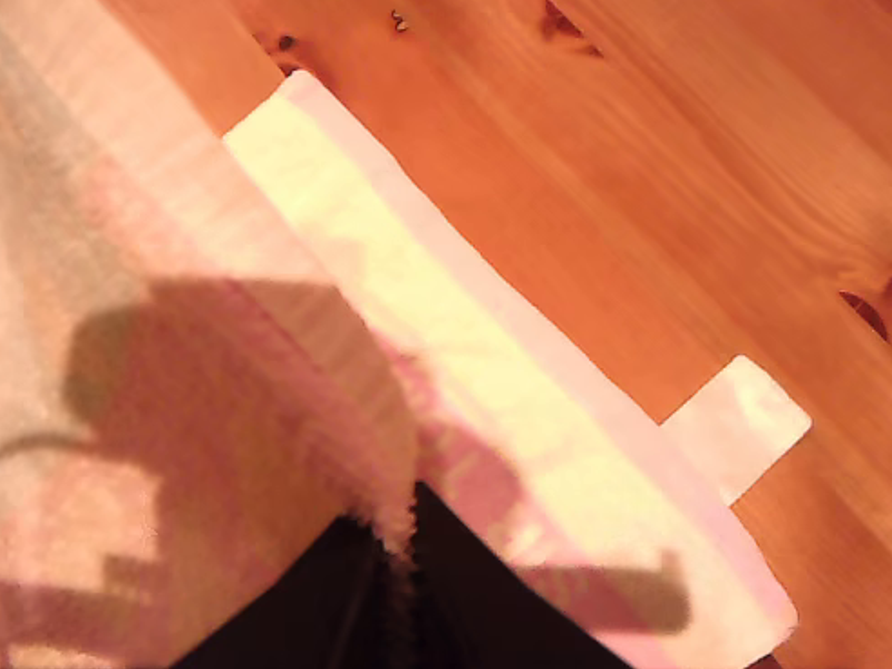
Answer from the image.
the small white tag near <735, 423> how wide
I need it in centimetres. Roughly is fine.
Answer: 3 centimetres
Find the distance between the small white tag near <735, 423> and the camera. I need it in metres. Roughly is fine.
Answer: 0.24 metres
